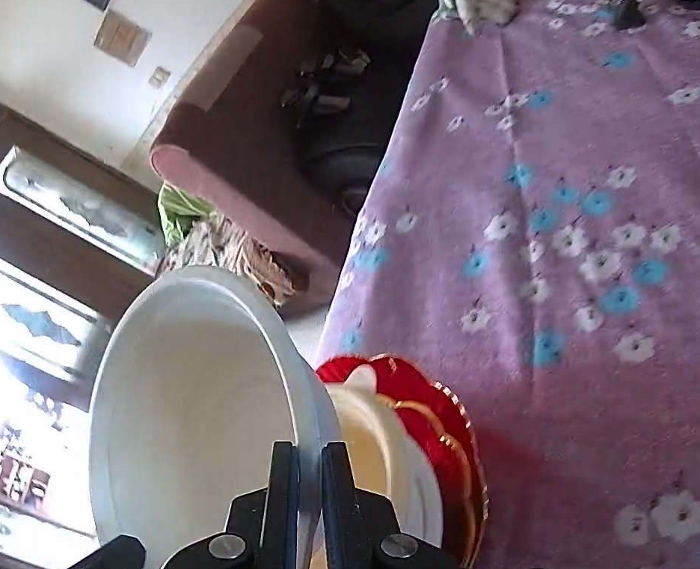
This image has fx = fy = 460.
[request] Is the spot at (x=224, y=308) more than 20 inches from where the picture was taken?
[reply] No.
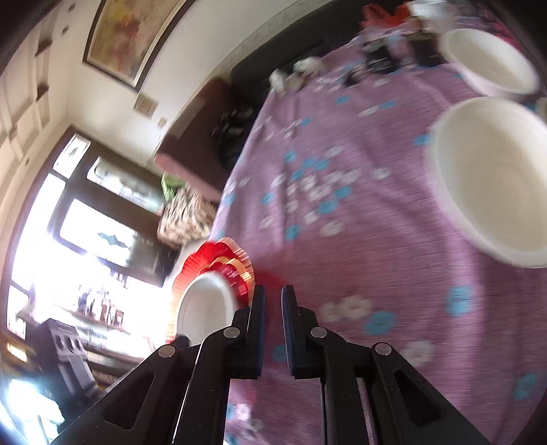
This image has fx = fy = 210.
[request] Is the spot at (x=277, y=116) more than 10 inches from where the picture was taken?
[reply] Yes.
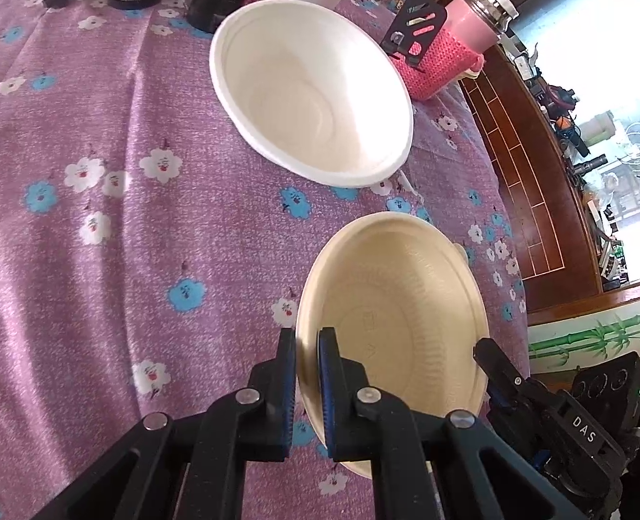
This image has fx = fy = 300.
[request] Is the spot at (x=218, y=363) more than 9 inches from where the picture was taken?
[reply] No.
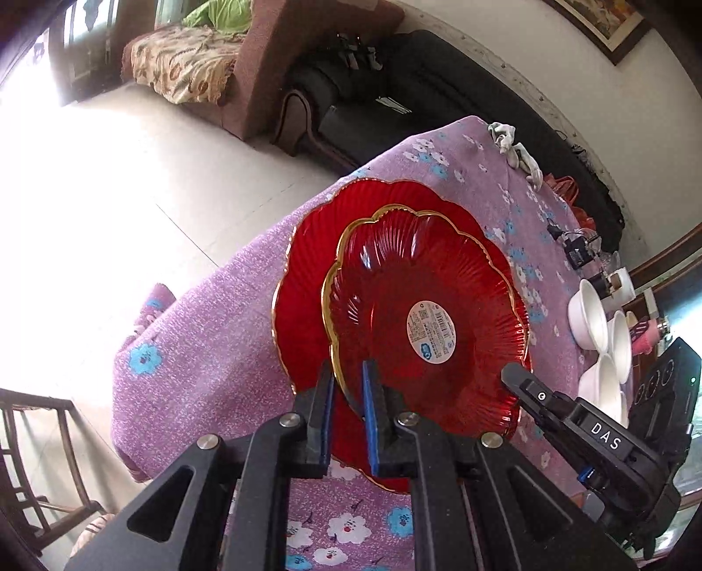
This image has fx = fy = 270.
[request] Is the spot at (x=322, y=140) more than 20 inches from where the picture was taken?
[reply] Yes.
